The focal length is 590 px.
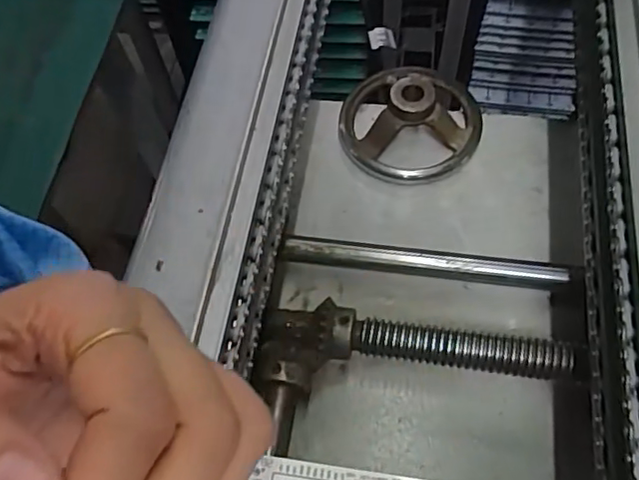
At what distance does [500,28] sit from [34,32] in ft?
1.38

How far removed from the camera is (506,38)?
561mm

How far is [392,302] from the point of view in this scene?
1.152 feet

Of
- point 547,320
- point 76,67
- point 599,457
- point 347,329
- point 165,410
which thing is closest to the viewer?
point 165,410

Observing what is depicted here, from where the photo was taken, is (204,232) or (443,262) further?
(443,262)

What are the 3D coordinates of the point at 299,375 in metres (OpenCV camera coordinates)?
(-0.010, 0.068, 0.295)

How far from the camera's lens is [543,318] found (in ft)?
1.11

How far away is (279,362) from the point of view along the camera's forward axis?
295mm

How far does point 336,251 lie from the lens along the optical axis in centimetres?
33.0

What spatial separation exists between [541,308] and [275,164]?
7.07 inches

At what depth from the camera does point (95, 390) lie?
0.14 meters

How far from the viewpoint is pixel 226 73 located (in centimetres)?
29.1

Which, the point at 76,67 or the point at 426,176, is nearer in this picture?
the point at 426,176

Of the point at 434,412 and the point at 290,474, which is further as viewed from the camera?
the point at 434,412

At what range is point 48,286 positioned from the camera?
158mm

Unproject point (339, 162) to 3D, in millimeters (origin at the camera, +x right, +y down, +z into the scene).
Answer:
(14, -52, 395)

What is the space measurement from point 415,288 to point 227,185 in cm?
14.6

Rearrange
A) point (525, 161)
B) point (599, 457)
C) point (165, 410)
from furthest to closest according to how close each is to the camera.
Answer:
point (525, 161) > point (599, 457) > point (165, 410)

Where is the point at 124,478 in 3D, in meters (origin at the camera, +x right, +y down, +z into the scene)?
(-0.044, 0.054, 0.135)

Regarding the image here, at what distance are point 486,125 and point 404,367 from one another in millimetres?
174

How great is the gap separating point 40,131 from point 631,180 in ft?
1.60

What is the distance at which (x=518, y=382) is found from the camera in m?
0.32

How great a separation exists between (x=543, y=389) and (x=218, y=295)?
18.9cm
